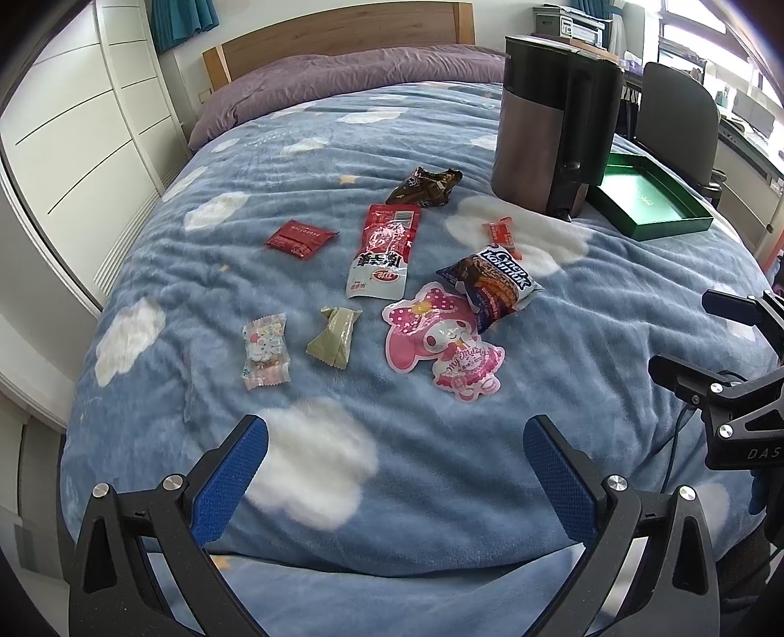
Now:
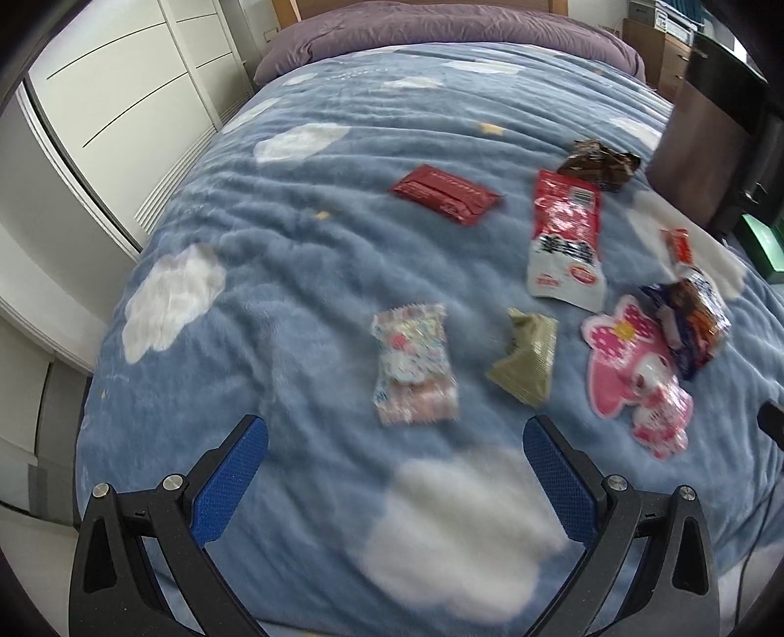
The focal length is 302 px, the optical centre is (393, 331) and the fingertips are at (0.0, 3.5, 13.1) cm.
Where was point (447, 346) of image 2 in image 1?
[284, 337]
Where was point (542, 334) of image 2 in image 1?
[338, 319]
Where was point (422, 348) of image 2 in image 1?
[267, 340]
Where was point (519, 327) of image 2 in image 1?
[328, 318]
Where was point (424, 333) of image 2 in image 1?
[270, 331]
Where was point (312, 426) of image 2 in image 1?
[211, 397]
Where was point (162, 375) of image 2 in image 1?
[125, 389]
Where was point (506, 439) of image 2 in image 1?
[324, 392]
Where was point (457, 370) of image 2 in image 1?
[291, 352]
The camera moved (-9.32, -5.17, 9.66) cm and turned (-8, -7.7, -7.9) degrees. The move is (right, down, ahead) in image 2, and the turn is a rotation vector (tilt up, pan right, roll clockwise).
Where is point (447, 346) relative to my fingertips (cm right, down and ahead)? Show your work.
Same point in image 1: (284, 337)
Lens distortion: small
Without the rotation = (284, 337) rotated by (8, 7.7, 7.9) degrees = (330, 283)
Disparity in x = 330 - 447 = -117 px
Pixels from centre = 330 - 393 = -63 px
Depth = (focal length * move right - pixels from centre * move ahead) / disparity = (302 * (-9.32) - (-63) * 9.66) / (-117) = (-2814.64 - (-608.58)) / (-117) = -2206.06 / (-117) = 18.9 cm
Right of the camera = (x - centre x) * depth / focal length = (447 - 393) * 18.9 / 302 = 3.4 cm
Down from the camera = (y - centre y) * depth / focal length = (346 - 331) * 18.9 / 302 = 0.9 cm
Offset = (right, down, depth) - fingertips = (3.4, 0.9, 18.9) - (0.0, 3.5, 13.1) = (3.4, -2.6, 5.8) cm
Between the fingers? no
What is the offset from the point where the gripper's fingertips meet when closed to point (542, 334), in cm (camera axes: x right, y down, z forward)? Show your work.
Same point in image 1: (338, 319)
Lens distortion: too large to triangulate
Depth by eye: about 15.9 cm
Right of the camera: about 8.6 cm
Down from the camera: about 0.2 cm
Offset = (right, down, depth) - fingertips = (8.6, 0.2, 15.9) - (0.0, 3.5, 13.1) = (8.6, -3.3, 2.8) cm
Between the fingers? no
